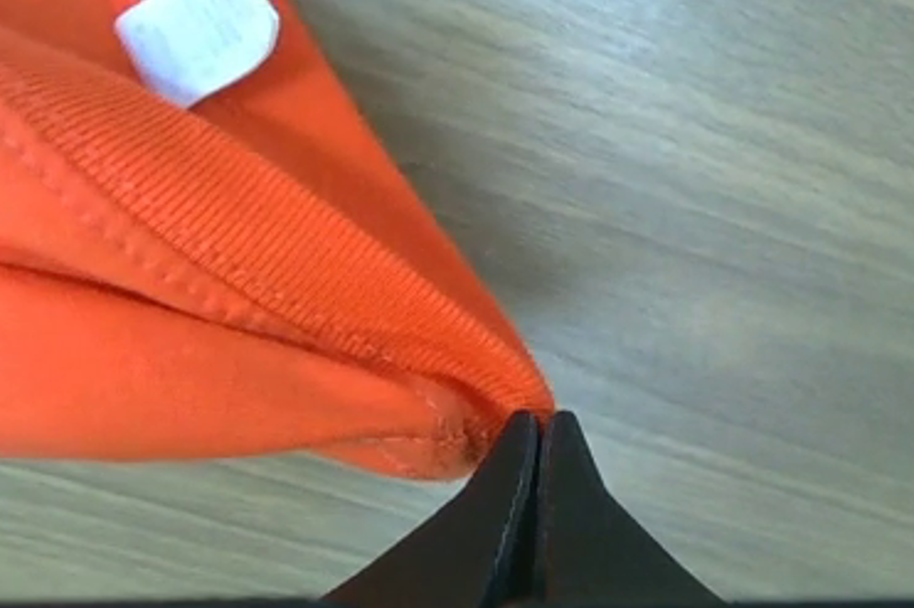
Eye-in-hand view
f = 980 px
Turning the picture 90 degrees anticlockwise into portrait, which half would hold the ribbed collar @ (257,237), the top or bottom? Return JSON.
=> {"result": "bottom"}
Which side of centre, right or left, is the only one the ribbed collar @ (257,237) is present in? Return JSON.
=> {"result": "left"}
